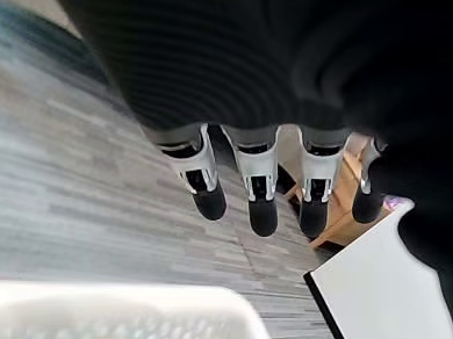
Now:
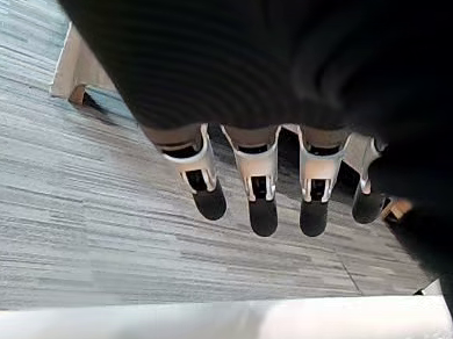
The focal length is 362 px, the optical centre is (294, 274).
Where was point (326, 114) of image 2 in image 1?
on the gripper
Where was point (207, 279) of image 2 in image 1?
[76, 237]
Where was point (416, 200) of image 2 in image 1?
on the gripper
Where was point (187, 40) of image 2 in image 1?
on the gripper
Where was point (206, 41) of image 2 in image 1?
on the gripper
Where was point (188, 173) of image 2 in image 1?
on the gripper
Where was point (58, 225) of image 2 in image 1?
out of view
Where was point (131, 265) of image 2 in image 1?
out of view
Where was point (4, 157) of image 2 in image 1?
out of view
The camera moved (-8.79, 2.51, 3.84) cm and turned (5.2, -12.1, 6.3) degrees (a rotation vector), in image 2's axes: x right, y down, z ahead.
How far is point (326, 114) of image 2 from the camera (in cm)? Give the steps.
Match in image 1: it moves with the camera, so can't triangulate
Depth by eye ≈ 7.4 cm
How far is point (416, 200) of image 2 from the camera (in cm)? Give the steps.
Match in image 1: it moves with the camera, so can't triangulate
Depth by eye ≈ 6.2 cm
